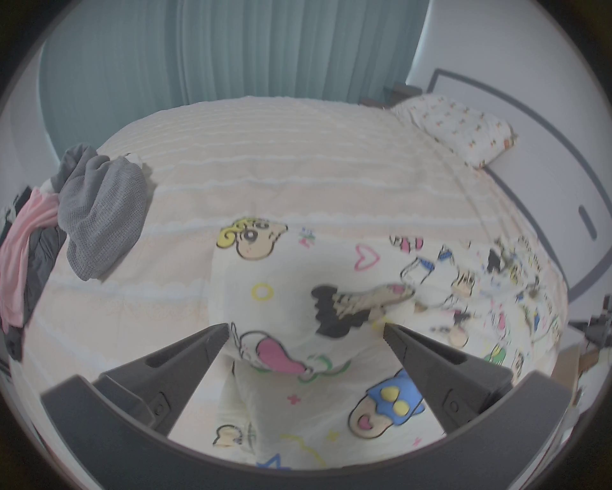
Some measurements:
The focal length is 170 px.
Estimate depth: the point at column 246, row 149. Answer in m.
0.270 meters from the camera.
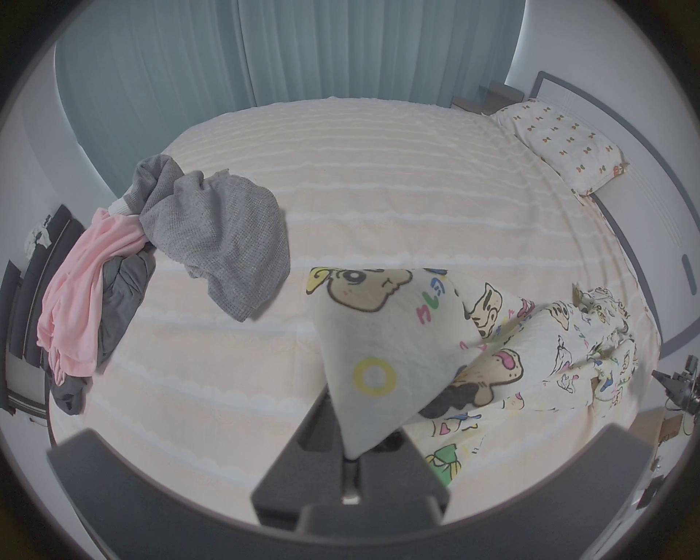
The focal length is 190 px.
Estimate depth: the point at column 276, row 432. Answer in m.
0.134 meters from the camera.
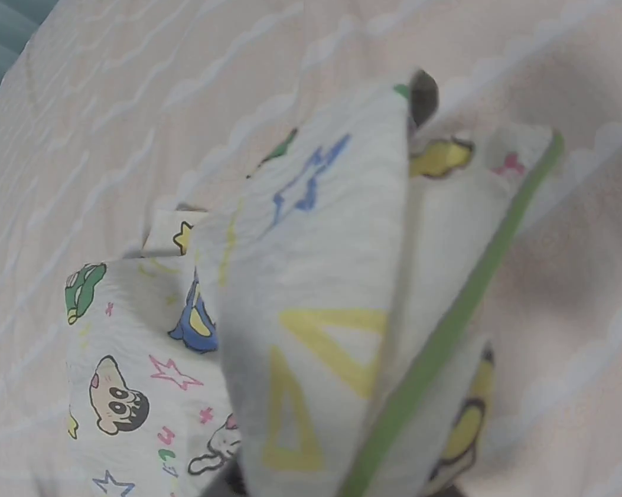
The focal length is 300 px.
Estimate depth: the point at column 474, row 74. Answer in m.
0.145 meters from the camera.
